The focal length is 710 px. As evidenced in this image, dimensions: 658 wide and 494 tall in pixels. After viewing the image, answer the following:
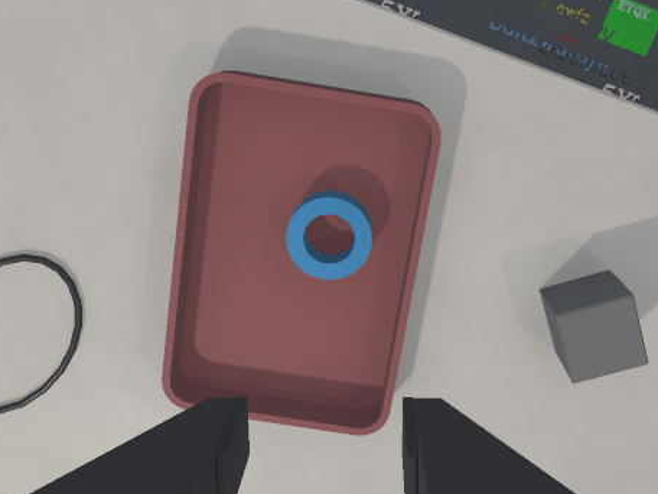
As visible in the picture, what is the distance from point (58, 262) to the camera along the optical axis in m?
0.481

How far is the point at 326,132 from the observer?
1.449 ft

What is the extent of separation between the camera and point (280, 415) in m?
0.476

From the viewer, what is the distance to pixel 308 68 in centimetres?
43.4

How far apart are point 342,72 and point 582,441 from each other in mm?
301

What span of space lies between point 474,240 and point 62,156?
0.267 metres

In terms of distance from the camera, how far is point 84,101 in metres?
0.449

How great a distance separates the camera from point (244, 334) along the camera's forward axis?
48.5 cm

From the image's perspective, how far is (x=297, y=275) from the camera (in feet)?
1.543

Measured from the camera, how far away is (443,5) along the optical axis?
1.126 meters

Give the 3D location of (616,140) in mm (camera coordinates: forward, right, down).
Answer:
(434, 180, -66)

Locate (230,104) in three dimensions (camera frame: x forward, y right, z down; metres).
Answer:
(0.441, -0.061, -0.087)
